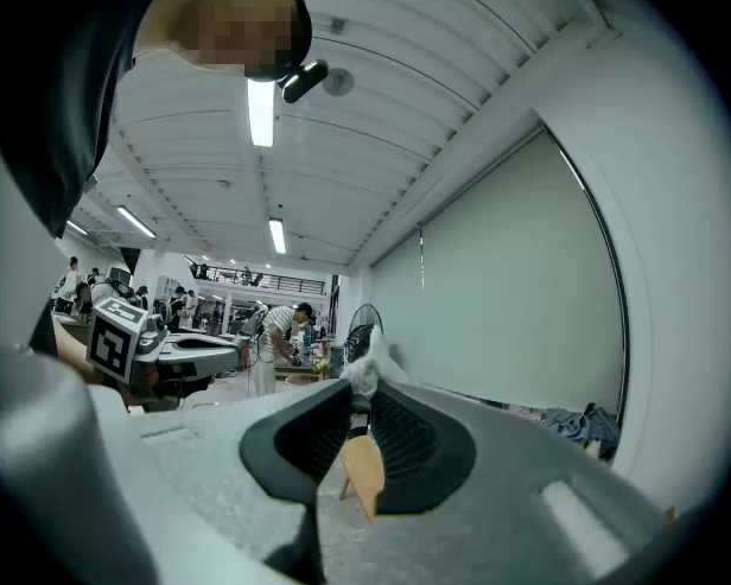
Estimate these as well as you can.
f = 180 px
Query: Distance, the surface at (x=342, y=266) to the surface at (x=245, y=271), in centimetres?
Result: approx. 276.7 cm
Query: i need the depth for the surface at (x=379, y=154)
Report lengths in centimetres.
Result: approx. 161.3 cm
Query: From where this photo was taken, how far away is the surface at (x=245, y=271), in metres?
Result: approx. 4.489 m
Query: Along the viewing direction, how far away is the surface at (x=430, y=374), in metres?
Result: approx. 1.820 m
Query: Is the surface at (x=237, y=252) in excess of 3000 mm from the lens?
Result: yes
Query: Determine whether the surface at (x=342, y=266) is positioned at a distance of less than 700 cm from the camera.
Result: yes
